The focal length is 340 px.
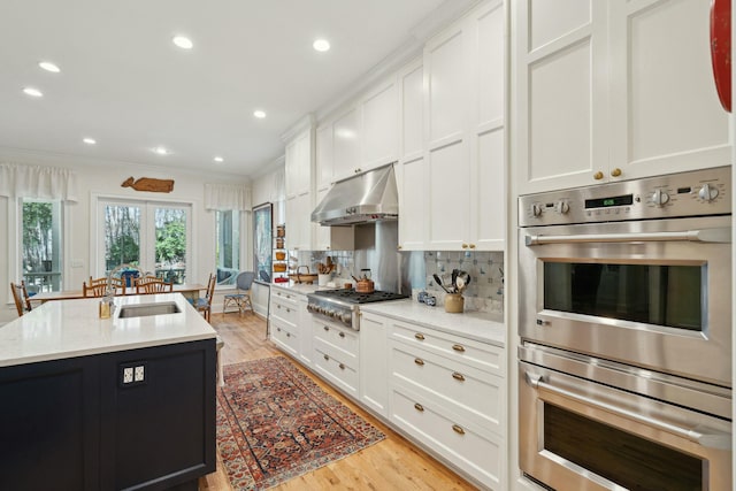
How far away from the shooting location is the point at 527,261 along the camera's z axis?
1512 millimetres

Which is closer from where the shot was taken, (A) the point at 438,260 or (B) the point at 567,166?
(B) the point at 567,166

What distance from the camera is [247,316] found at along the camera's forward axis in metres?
6.70

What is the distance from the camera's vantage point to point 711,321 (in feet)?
3.42

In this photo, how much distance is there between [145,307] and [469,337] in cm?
256

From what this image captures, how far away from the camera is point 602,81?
1.29 meters

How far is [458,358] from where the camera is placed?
1.97 metres

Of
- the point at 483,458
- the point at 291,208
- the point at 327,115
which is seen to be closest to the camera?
the point at 483,458

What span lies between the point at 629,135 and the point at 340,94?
9.45 ft

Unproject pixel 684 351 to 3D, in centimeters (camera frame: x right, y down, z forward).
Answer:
(101, 34, 109)

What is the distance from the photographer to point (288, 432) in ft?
8.21

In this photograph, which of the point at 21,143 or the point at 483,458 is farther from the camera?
the point at 21,143

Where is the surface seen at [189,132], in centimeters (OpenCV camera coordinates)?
(-244, -154, 468)

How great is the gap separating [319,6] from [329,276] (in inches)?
112

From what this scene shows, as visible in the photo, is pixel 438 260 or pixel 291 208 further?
pixel 291 208

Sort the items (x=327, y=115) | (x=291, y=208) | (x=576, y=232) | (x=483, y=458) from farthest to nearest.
1. (x=291, y=208)
2. (x=327, y=115)
3. (x=483, y=458)
4. (x=576, y=232)

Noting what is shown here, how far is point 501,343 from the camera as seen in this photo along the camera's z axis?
1.72 meters

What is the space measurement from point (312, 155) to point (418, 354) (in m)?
2.83

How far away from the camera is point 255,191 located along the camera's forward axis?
23.9ft

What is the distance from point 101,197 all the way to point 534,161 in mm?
7106

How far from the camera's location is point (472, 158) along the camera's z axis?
2215 mm

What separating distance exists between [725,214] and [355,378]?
2501mm

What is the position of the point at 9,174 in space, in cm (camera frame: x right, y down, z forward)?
(-553, -110, 530)
